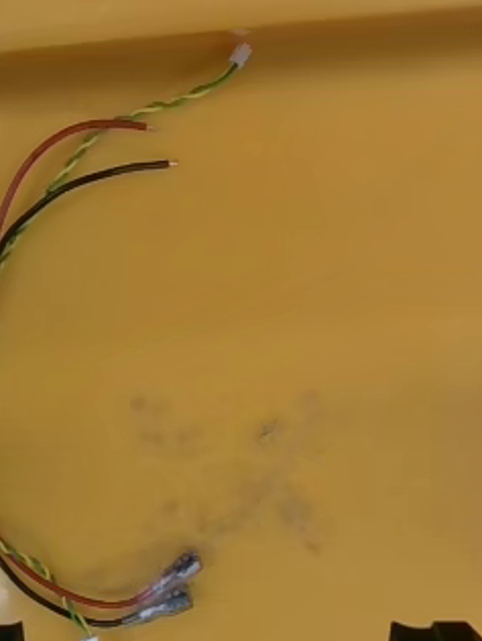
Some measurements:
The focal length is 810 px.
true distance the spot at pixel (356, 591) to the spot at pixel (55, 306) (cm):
13.1
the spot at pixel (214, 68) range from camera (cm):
20.0
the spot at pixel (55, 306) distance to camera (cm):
22.2
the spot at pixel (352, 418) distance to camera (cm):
23.8
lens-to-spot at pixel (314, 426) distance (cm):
23.9
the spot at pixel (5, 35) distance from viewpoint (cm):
13.6
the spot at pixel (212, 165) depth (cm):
21.0
